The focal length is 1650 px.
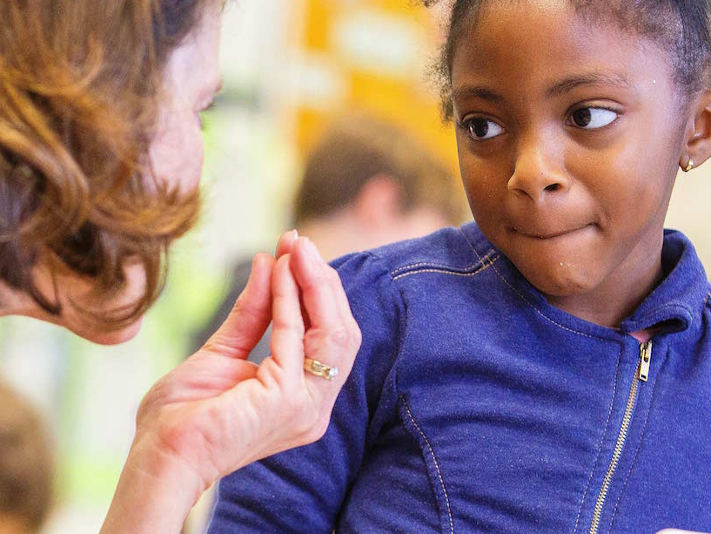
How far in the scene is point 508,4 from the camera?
130 cm

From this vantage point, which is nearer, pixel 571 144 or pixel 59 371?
pixel 571 144

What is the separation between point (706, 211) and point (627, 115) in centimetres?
463

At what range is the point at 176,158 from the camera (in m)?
1.18

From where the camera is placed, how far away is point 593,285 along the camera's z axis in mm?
1300

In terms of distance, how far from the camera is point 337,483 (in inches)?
51.8

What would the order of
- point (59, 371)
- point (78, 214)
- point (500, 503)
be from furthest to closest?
1. point (59, 371)
2. point (500, 503)
3. point (78, 214)

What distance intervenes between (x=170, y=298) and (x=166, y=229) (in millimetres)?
3261

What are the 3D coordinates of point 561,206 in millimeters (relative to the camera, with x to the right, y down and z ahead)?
(154, -45, 1259)

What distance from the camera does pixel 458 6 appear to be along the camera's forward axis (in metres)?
1.36

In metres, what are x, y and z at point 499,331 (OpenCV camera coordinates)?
(0.11, 0.05, 1.32)

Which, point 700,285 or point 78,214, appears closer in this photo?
point 78,214

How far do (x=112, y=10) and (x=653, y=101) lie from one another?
0.44m

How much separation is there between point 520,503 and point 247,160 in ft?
11.3

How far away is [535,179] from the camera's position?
4.08 feet

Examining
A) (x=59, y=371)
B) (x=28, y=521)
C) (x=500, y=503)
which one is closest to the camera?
(x=500, y=503)

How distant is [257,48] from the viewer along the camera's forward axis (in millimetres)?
4645

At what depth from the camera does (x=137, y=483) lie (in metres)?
1.18

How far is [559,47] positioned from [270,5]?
11.5 ft

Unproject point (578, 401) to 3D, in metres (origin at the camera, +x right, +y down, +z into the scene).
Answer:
(0.17, 0.10, 1.29)

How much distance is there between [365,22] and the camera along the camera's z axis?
16.3ft

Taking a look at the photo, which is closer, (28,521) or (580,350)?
(580,350)

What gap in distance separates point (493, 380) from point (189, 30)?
1.19 feet
